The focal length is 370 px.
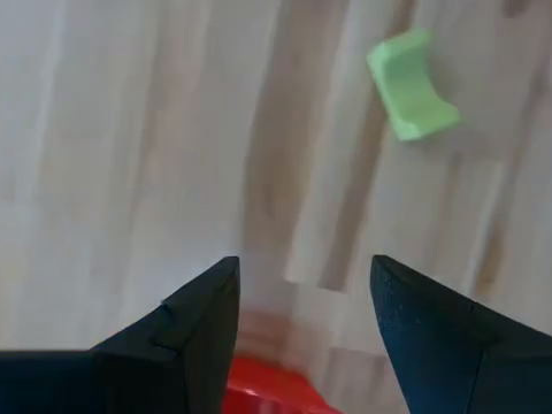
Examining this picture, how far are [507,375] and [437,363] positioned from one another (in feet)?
0.063

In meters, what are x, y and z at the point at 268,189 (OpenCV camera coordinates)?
(-0.005, -0.012, 0.249)

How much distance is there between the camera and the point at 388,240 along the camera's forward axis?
0.255 meters

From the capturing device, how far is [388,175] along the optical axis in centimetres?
25.1

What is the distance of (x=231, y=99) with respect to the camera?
0.243m

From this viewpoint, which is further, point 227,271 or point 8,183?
point 8,183

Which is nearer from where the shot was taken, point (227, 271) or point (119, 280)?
point (227, 271)

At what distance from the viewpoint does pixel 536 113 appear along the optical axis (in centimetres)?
25.0

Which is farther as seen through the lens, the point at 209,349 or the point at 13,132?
the point at 13,132

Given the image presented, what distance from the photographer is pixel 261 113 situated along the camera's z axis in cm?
24.5

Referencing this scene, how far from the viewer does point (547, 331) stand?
0.265 m

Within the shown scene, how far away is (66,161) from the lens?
9.56 inches

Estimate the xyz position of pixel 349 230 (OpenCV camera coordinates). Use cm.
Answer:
(5.0, 1.6, 25.4)

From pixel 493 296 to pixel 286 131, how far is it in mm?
186

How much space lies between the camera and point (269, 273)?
0.254 metres

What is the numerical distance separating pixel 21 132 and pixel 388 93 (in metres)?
0.238

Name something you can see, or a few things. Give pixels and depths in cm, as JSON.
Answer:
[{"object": "green arch block", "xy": [412, 85], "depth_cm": 24.1}]

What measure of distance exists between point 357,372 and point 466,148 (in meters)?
0.173
